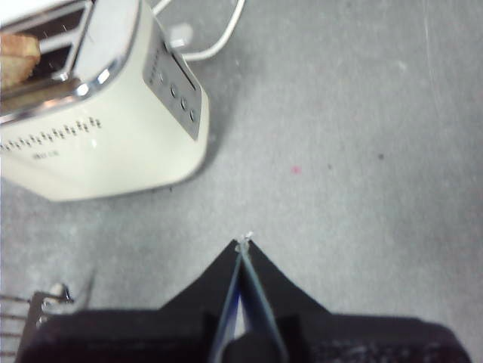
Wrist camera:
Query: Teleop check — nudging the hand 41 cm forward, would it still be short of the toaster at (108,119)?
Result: No
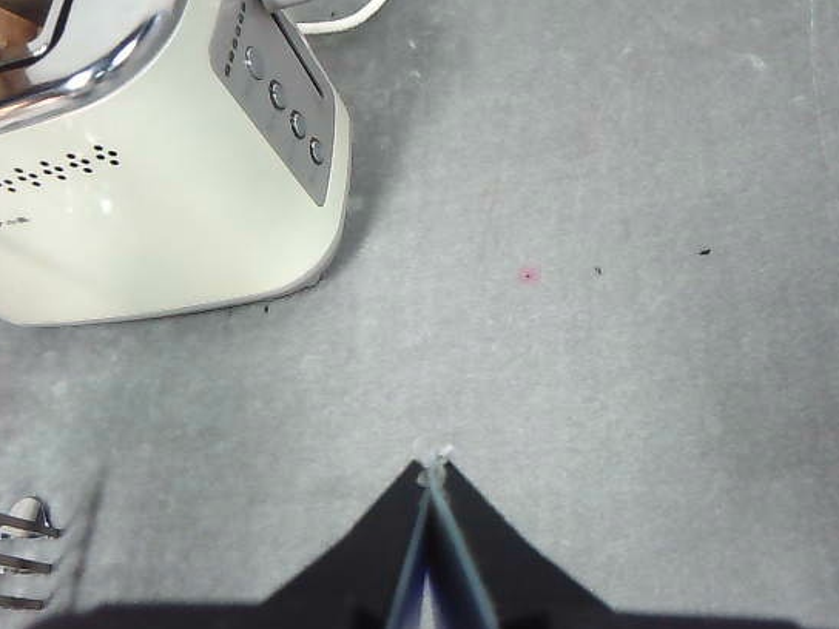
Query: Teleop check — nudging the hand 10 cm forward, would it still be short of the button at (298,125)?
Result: Yes
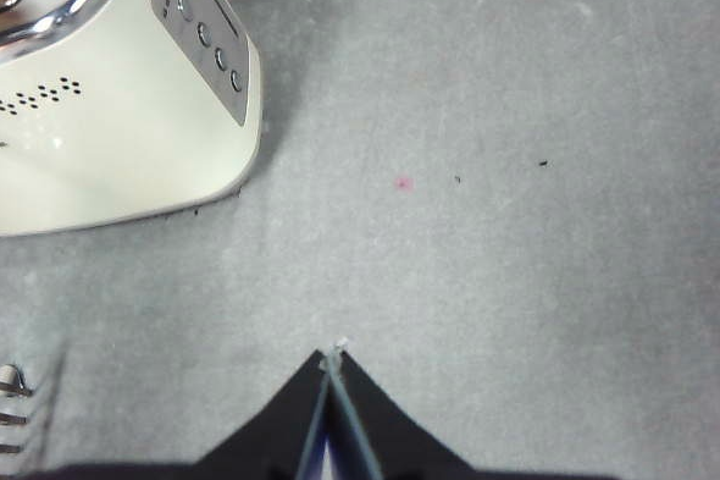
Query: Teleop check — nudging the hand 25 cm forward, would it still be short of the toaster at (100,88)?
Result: No
